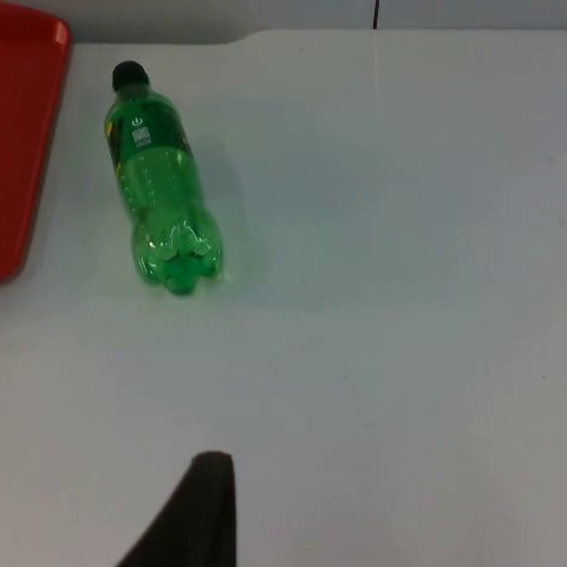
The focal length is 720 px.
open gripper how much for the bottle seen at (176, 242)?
Roughly 2.2 inches.
